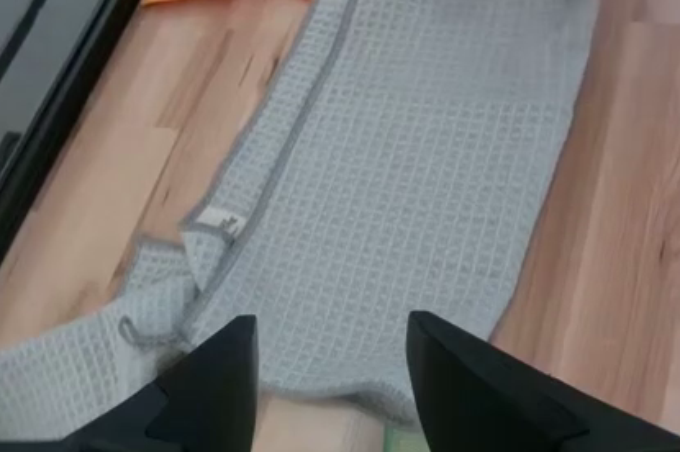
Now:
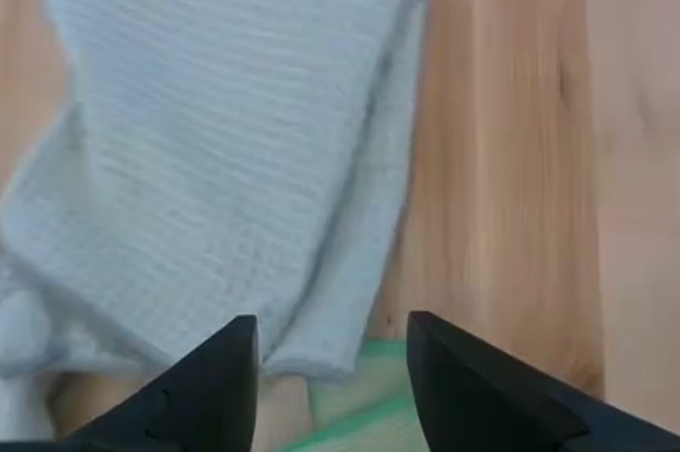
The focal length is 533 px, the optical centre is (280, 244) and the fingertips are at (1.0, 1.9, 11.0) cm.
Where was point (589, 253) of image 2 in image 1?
[656, 397]
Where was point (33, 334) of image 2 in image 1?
[171, 316]
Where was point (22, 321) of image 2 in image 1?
[164, 304]
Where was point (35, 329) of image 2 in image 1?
[173, 312]
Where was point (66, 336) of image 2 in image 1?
[193, 324]
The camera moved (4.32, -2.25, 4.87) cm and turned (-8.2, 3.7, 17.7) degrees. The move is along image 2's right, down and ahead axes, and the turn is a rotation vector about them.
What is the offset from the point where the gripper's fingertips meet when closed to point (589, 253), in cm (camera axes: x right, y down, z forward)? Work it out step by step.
Match in image 1: (656, 397)
Lens distortion: small
Without the rotation = (656, 397) rotated by (8.2, -3.7, -17.7) degrees = (617, 205)
Parallax in y = 205 - 253 = -48 px
Pixels from centre = 205 - 244 = -39 px
Depth = (focal length · move down - pixels from centre · move ahead) / parallax = (533 · (-2.25) - (-39) · 4.87) / (-48) = (-1199.25 - (-189.93)) / (-48) = -1009.32 / (-48) = 21.0 cm
Right of the camera = (x - centre x) · depth / focal length = (589 - 280) · 21.0 / 533 = 12.2 cm
Down from the camera = (y - centre y) · depth / focal length = (253 - 244) · 21.0 / 533 = 0.4 cm
Offset = (right, down, depth) - fingertips = (12.2, 0.4, 21.0) - (1.0, 1.9, 11.0) = (11.2, -1.5, 10.0) cm
Between the fingers? no
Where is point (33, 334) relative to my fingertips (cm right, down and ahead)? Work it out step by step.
Match in image 1: (171, 316)
Lens distortion: small
Without the rotation = (171, 316) rotated by (8.2, -3.7, -17.7) degrees = (152, 276)
Parallax in x = 152 - 33 = 119 px
Pixels from centre = 152 - 280 = -128 px
Depth = (focal length · move right - pixels from centre · move ahead) / parallax = (533 · 4.32 - (-128) · 4.87) / 119 = (2302.56 - (-623.36)) / 119 = 2925.92 / 119 = 24.6 cm
Right of the camera = (x - centre x) · depth / focal length = (33 - 280) · 24.6 / 533 = -11.4 cm
Down from the camera = (y - centre y) · depth / focal length = (334 - 244) · 24.6 / 533 = 4.2 cm
Offset = (right, down, depth) - fingertips = (-11.4, 4.2, 24.6) - (1.0, 1.9, 11.0) = (-12.4, 2.3, 13.6) cm
Between the fingers? no
